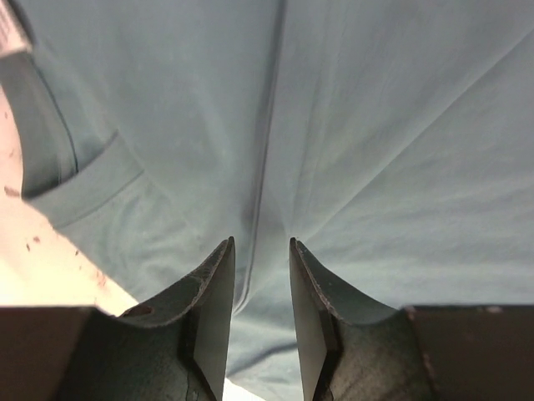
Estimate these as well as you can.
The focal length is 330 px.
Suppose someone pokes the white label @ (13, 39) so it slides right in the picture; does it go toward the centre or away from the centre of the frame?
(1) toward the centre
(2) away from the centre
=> 1
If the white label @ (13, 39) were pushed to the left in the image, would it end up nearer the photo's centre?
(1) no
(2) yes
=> 1
